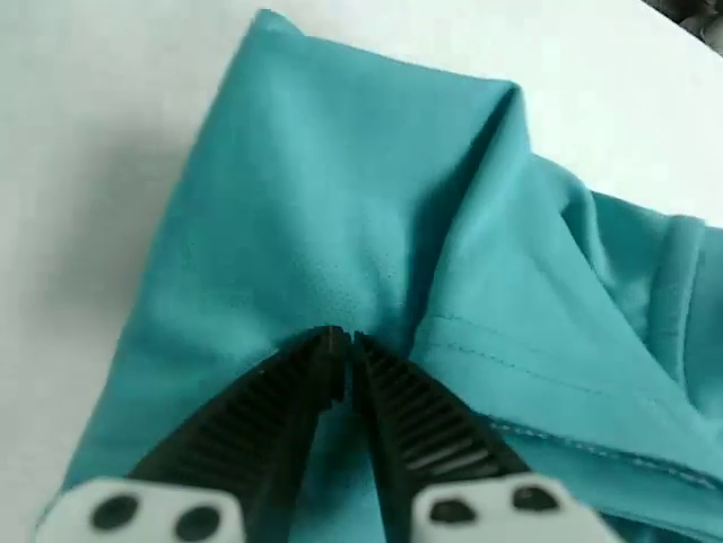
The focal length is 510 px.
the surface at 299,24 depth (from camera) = 212 millimetres
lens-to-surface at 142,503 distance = 72 millimetres
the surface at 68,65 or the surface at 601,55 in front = the surface at 68,65
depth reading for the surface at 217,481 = 82 millimetres
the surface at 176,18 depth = 198 millimetres
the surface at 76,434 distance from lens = 184 millimetres
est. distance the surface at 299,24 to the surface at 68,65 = 89 millimetres
